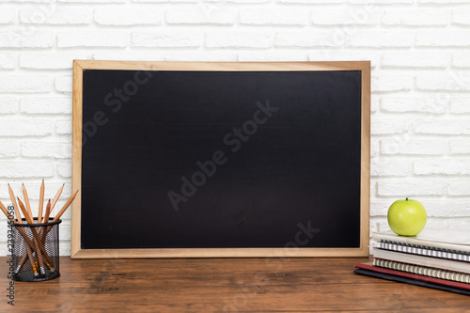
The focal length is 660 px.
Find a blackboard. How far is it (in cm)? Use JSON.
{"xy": [219, 160], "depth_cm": 132.1}
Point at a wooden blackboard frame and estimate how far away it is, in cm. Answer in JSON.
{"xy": [220, 66], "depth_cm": 132.9}
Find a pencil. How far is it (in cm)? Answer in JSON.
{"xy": [36, 242], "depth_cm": 116.4}
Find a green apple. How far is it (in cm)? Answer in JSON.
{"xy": [406, 217], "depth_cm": 117.1}
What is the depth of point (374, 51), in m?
1.372
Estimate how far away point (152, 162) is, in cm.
131.6
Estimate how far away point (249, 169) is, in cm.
132.3
